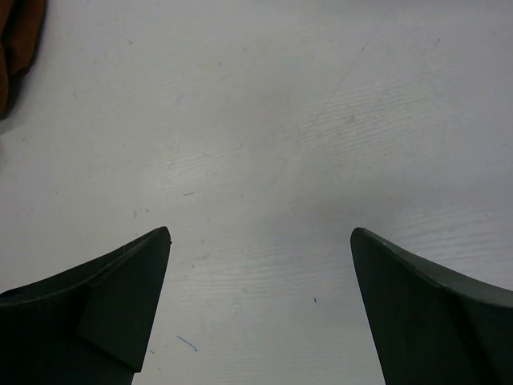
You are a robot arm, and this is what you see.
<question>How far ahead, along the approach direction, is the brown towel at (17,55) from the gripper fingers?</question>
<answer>22.1 cm</answer>
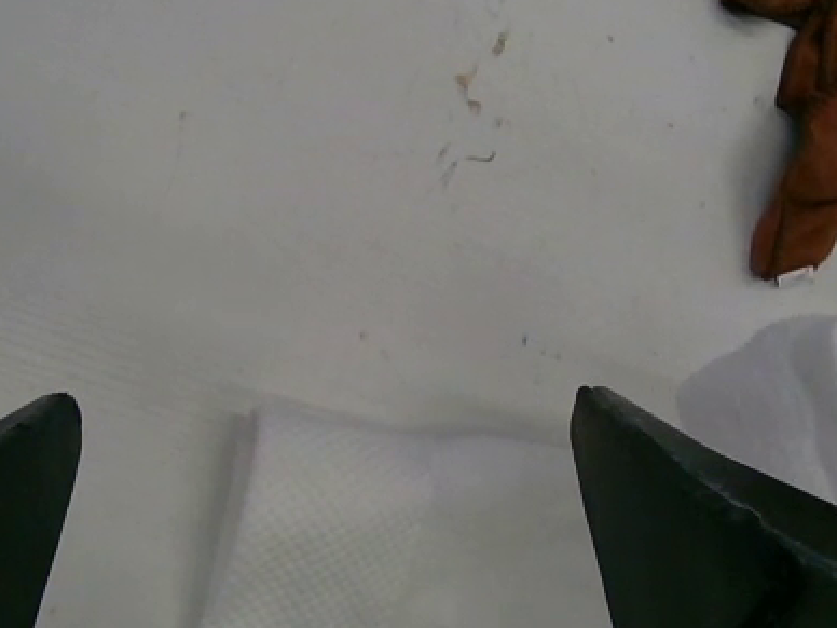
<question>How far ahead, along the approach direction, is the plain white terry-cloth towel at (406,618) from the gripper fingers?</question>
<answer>3.6 cm</answer>
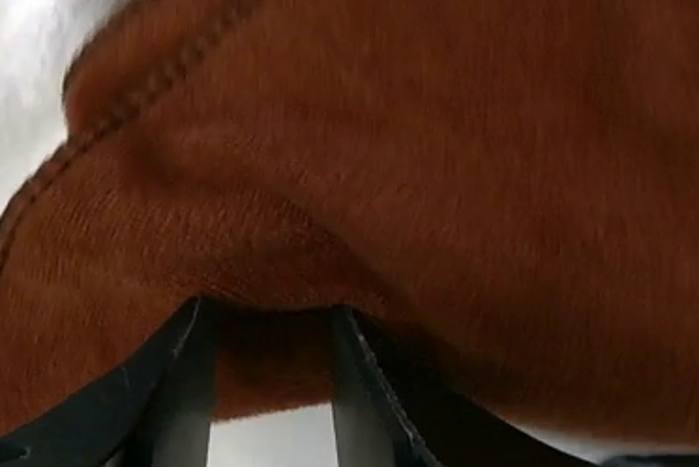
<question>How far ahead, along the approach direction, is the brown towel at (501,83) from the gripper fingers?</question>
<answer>2.2 cm</answer>
